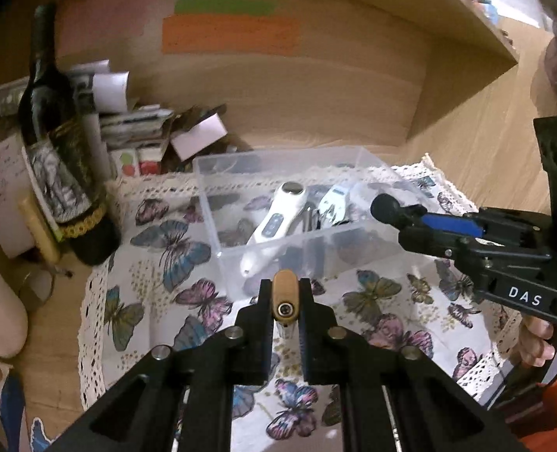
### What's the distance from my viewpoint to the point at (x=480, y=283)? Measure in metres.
0.085 m.

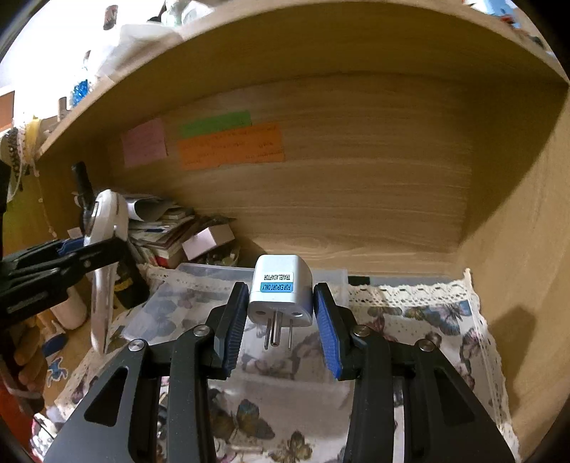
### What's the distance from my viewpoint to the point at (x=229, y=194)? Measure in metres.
0.387 m.

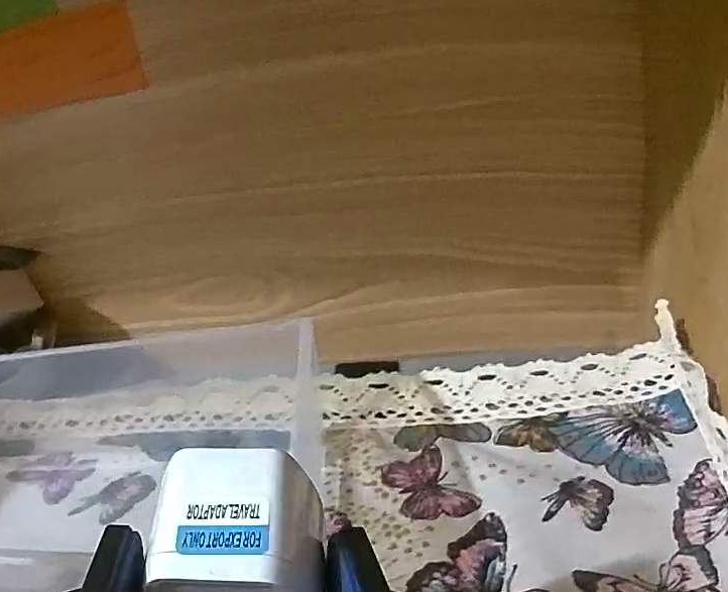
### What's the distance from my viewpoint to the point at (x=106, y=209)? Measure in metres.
0.397 m.

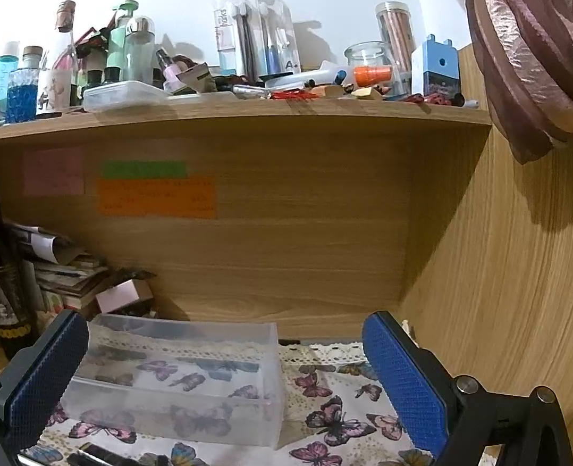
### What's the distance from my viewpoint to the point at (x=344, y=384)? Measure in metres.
0.409 m.

